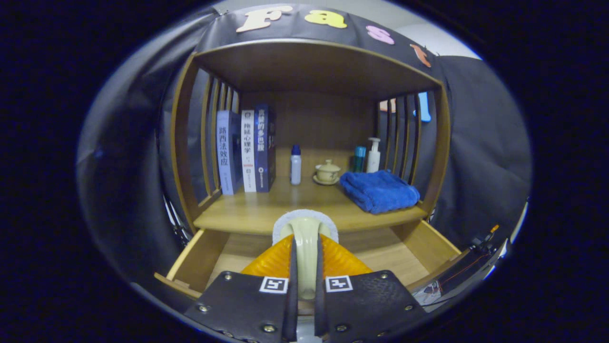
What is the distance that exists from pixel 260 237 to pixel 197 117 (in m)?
0.539

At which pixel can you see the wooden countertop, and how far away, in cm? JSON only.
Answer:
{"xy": [257, 209], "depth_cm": 32.0}

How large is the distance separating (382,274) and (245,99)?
62.8 cm

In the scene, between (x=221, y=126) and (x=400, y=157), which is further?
(x=400, y=157)

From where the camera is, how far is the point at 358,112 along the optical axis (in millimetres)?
551

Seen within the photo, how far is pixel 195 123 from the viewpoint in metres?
0.447

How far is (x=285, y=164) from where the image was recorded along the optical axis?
57.1 cm

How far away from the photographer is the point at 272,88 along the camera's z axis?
17.31 inches

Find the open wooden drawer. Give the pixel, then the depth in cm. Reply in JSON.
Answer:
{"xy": [380, 255], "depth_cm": 30.5}

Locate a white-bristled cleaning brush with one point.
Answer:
[305,231]

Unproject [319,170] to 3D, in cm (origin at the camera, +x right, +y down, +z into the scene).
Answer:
(3.7, -2.8, 49.6)

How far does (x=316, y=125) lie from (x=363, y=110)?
0.216 m

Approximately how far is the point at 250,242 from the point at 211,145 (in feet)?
0.973

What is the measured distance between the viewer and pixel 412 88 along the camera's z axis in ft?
0.952

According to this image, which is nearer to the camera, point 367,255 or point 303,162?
point 367,255

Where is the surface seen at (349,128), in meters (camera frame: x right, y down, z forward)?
(0.164, -0.220, 0.567)

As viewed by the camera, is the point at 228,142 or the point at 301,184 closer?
the point at 228,142

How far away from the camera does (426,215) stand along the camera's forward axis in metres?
0.299

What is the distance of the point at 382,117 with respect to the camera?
0.543 m

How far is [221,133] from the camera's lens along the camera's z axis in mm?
329
